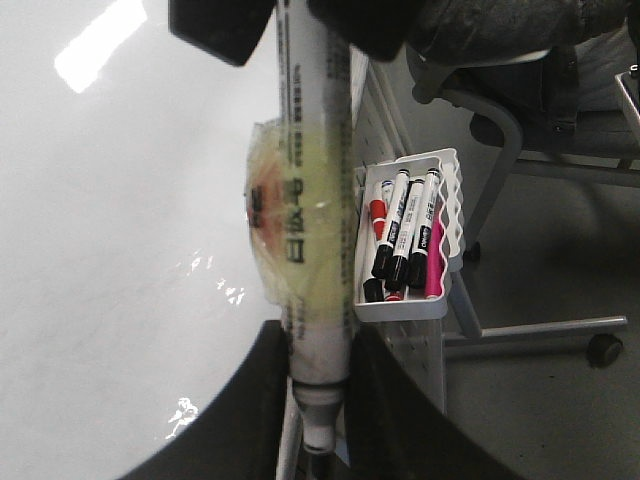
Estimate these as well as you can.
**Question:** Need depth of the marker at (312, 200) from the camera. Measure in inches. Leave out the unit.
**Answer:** 3.8

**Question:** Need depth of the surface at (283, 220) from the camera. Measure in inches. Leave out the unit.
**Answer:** 3.9

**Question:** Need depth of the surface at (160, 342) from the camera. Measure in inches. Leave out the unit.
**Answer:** 8.6

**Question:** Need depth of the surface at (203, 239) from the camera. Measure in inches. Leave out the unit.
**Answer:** 10.4

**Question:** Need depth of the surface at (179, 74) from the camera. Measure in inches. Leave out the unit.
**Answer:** 13.1

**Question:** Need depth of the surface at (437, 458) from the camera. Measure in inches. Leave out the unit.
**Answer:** 2.6

